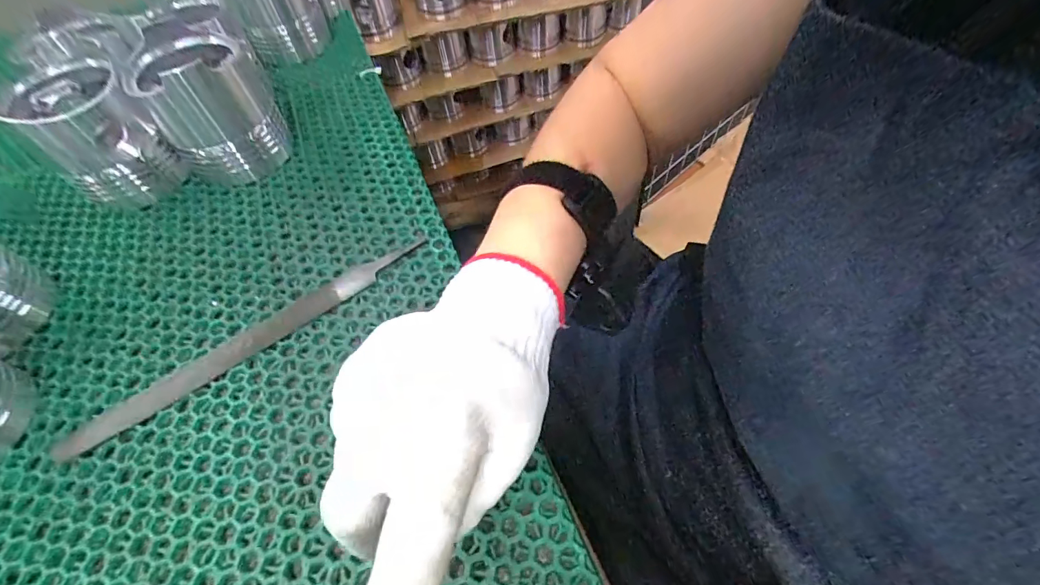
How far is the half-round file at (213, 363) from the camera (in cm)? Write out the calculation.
Endpoints: (51, 459), (424, 239)
True size: about 28.1 cm
Size in the image = sqrt((424 - 51)^2 + (459 - 239)^2) = 433 px
Focal length: about 440 px
Depth = focal length * true size / size in the image = 440 * 28.1 / 433 = 28.6 cm
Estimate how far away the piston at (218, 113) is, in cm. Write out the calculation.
Endpoints: (149, 26), (271, 172)
True size: about 15.6 cm
Size in the image = sqrt((271 - 149)^2 + (172 - 26)^2) = 190 px
Depth = focal length * true size / size in the image = 440 * 15.6 / 190 = 36.1 cm
